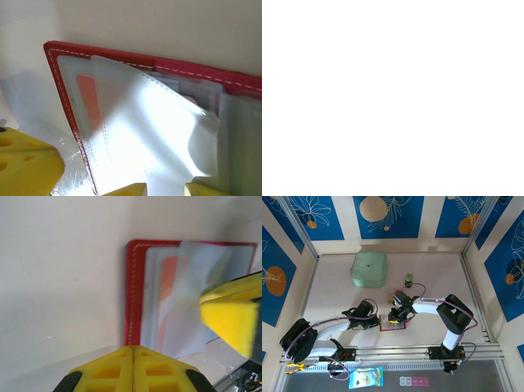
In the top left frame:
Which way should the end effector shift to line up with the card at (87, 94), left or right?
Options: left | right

left

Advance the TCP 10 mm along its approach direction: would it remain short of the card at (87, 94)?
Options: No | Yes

Yes

